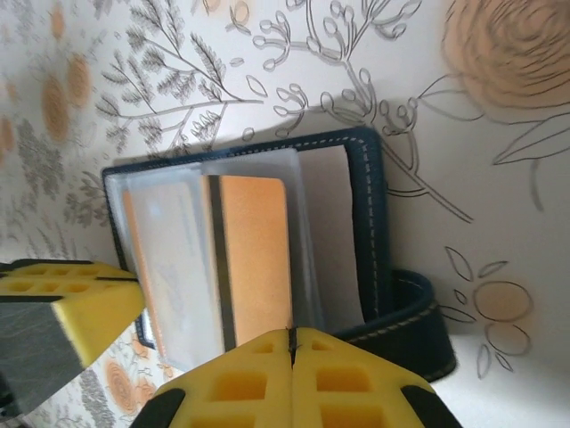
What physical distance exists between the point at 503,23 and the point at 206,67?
10.1 centimetres

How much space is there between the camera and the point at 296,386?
0.205ft

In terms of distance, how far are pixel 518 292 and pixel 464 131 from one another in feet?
0.137

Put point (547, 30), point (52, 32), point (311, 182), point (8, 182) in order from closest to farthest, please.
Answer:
1. point (547, 30)
2. point (311, 182)
3. point (52, 32)
4. point (8, 182)

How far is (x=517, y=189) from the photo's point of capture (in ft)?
0.267

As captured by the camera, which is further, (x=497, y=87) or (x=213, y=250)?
(x=213, y=250)

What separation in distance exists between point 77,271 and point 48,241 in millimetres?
127

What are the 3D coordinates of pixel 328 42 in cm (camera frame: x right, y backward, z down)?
(1.2, -10.3, -5.1)

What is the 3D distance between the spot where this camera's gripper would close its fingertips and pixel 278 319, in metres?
0.019

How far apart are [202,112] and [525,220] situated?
117mm

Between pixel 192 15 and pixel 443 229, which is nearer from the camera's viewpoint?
pixel 443 229

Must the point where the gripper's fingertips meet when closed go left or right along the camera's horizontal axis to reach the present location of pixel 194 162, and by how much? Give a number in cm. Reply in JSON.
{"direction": "left", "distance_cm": 4.0}

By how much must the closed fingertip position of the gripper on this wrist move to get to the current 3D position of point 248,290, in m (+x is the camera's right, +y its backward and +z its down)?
(-0.015, -0.026, -0.009)

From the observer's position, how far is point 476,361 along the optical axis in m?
0.094

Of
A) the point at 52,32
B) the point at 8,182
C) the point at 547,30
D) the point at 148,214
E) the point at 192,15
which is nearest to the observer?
the point at 547,30

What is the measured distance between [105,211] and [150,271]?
6.7 centimetres

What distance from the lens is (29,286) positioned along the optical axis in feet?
0.529

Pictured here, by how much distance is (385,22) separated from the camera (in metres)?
0.093

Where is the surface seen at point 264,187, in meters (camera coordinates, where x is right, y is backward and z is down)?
(-0.007, -0.106, -0.008)

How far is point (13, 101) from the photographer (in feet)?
0.882

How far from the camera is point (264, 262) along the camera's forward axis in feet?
0.366

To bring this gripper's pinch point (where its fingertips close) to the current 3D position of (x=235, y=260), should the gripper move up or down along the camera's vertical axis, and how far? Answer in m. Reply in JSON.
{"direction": "up", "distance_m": 0.019}

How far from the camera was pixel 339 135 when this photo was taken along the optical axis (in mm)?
102

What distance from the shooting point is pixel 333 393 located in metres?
0.060

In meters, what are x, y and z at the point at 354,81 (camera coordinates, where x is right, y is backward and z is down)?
(0.020, -0.101, -0.038)

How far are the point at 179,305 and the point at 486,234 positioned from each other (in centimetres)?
12.6

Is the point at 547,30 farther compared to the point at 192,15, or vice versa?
the point at 192,15
